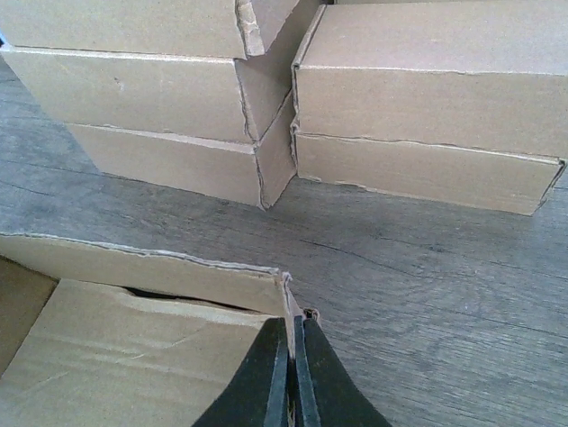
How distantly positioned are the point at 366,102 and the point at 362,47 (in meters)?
0.036

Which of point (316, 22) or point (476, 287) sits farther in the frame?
point (316, 22)

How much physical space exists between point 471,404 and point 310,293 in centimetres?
10.9

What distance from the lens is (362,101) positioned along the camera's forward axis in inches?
8.95

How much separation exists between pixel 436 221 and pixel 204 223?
0.590 feet

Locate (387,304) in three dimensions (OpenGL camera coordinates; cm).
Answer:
(6.7, -5.9, -22.7)

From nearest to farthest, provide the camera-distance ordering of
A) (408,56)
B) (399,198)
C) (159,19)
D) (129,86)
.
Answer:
(159,19)
(408,56)
(129,86)
(399,198)

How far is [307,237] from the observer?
0.266m

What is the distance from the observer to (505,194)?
0.808 feet

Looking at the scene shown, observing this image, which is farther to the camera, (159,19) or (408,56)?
(408,56)

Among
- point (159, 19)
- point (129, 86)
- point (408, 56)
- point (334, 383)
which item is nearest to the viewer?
point (334, 383)

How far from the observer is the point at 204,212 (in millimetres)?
295

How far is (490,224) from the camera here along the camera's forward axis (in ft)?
0.831

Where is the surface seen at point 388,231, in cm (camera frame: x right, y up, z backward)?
(7.7, -1.4, -26.0)

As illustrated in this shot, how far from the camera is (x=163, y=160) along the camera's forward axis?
11.33 inches

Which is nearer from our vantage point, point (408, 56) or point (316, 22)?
point (408, 56)

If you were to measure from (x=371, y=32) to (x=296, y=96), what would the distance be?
6.6 cm

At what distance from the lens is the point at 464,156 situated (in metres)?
0.234

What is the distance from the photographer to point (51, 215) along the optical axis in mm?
314

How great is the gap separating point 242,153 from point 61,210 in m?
0.192

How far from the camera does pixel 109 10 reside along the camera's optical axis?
0.195 metres

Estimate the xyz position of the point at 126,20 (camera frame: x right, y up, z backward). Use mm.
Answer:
(-89, 109, -196)

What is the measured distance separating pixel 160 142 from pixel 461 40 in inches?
8.62
